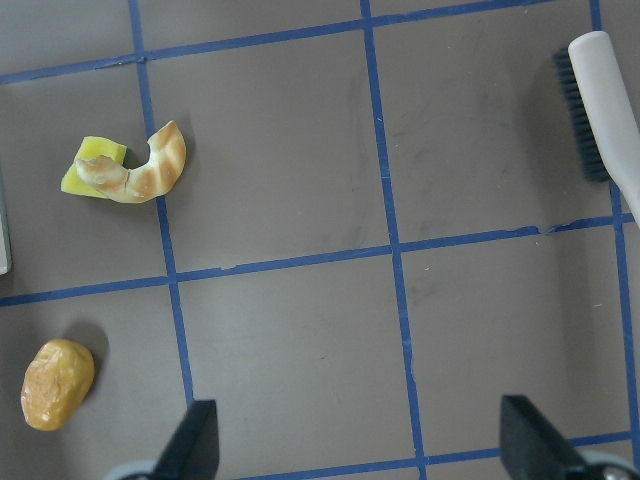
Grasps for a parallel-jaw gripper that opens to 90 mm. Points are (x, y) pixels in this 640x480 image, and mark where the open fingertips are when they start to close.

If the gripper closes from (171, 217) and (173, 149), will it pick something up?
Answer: No

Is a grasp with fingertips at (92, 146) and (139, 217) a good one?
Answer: Yes

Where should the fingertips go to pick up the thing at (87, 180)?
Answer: [[107, 144], [147, 215]]

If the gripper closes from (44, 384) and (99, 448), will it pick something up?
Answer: No

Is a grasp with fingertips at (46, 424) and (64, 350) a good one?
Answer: No

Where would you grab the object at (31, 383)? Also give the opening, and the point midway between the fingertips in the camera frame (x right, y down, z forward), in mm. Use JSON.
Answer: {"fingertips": [[19, 380], [101, 388]], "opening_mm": 90, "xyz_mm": [-284, 158, 493]}

